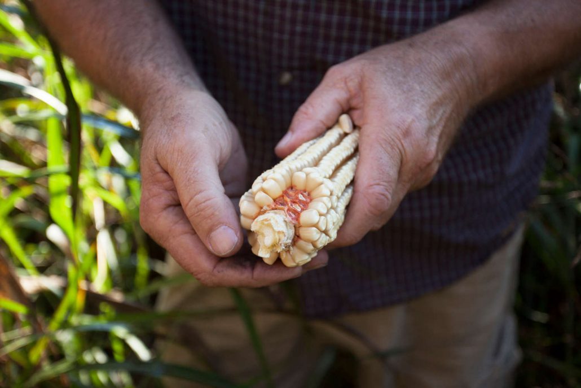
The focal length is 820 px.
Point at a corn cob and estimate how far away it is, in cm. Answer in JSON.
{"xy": [302, 197], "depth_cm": 42.9}
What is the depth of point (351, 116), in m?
0.498
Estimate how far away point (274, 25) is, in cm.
55.6
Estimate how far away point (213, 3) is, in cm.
56.9
